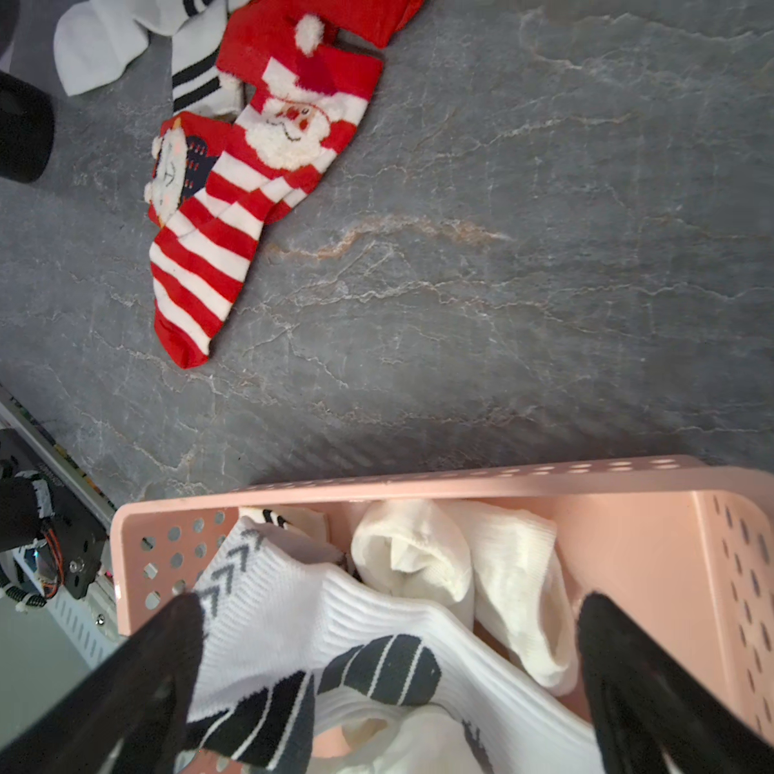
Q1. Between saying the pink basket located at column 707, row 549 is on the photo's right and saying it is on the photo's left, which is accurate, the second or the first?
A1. the first

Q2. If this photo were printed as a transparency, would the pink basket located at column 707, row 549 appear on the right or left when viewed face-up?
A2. right

